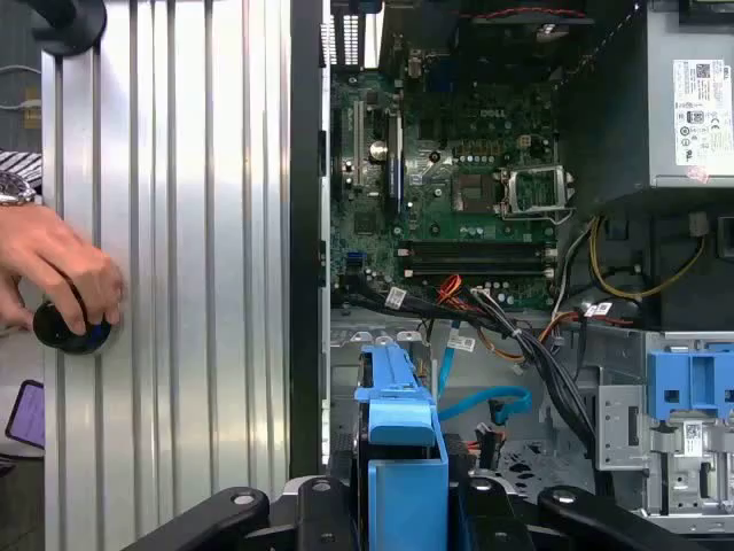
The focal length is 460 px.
**does the black knob @ (68, 334) exceed 22 cm in distance from the camera**
Yes

**does point (235, 214) exceed 110 cm in distance from the camera**
No

**does point (243, 400) exceed 100 cm in distance from the camera**
No

**does point (540, 272) exceed 80 cm in distance from the camera**
No

**does point (194, 234) exceed 30 cm in distance from the camera**
Yes

**does point (647, 371) exceed 10 cm in distance from the camera**
Yes

